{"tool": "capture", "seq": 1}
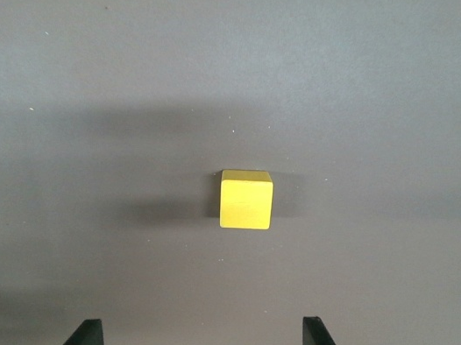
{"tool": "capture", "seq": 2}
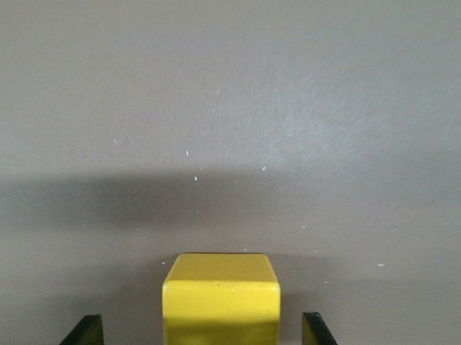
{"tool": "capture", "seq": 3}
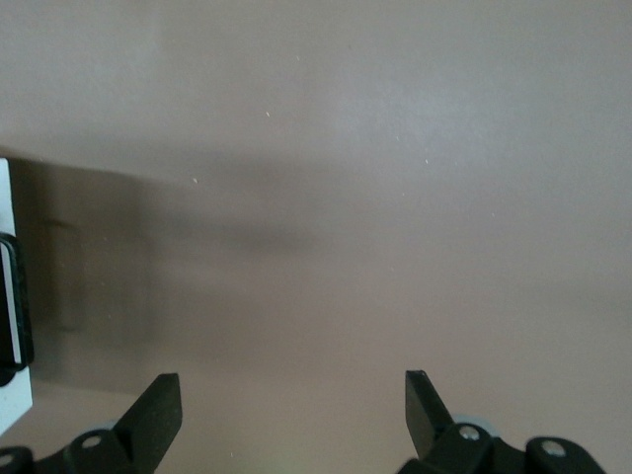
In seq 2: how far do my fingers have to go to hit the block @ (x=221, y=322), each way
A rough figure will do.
9 millimetres to the right / 7 millimetres up / 13 millimetres back.
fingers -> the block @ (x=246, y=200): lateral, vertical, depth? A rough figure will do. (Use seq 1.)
33 millimetres to the right / 41 millimetres up / 175 millimetres forward.
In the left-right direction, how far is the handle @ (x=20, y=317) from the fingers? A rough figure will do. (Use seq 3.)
318 millimetres to the left.
